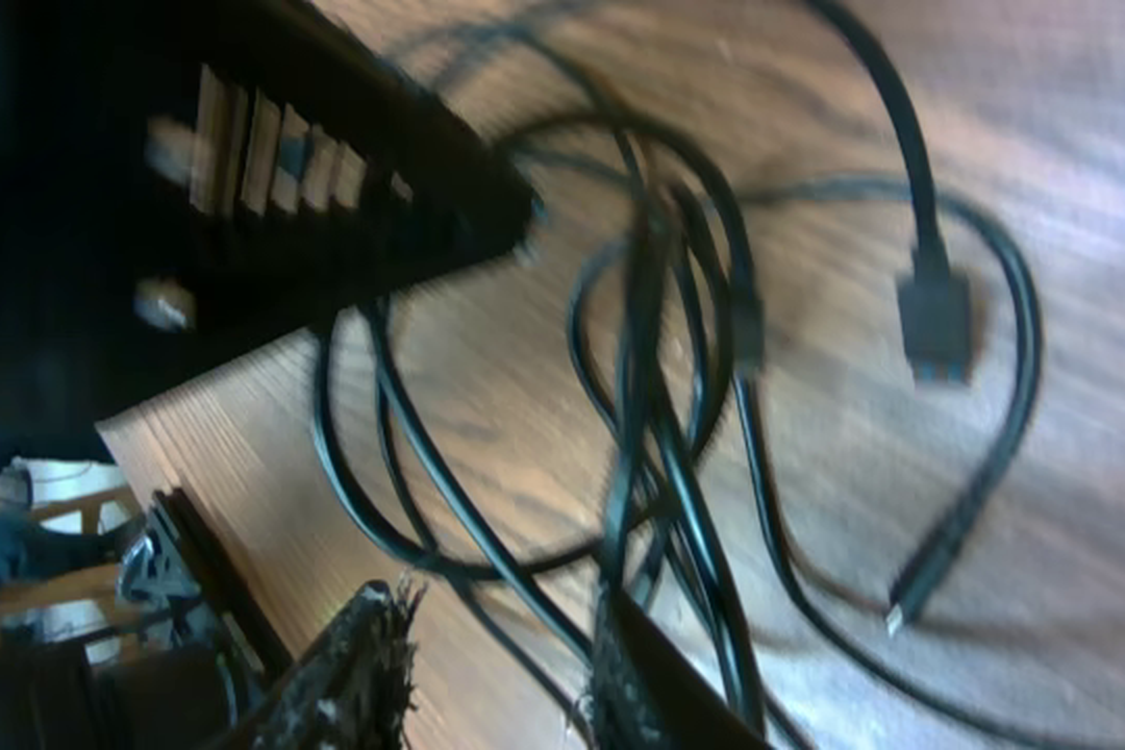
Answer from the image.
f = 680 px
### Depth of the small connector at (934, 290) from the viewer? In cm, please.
16.9 centimeters

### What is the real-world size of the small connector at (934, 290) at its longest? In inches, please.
1.2 inches

